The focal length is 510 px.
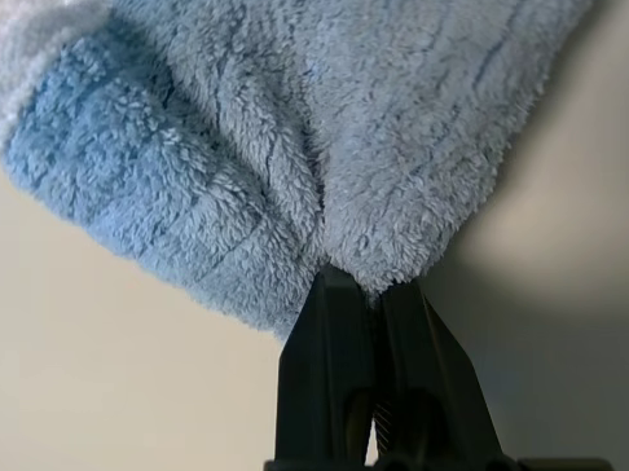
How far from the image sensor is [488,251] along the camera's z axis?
0.146 m

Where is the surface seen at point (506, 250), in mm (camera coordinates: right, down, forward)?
(55, 4, 143)

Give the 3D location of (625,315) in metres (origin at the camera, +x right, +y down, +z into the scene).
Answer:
(0.086, 0.022, 0.135)

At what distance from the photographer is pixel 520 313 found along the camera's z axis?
14.5 cm

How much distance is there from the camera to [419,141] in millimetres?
113

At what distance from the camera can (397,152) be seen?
11.3cm

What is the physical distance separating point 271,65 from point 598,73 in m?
0.086

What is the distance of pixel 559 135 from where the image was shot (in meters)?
0.136

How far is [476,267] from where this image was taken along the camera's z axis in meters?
0.148

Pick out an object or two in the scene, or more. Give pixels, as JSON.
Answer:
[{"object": "rag", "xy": [326, 92]}]

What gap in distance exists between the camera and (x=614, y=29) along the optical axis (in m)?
0.129

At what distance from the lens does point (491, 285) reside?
147mm

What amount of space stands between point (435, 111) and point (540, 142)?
0.044 m
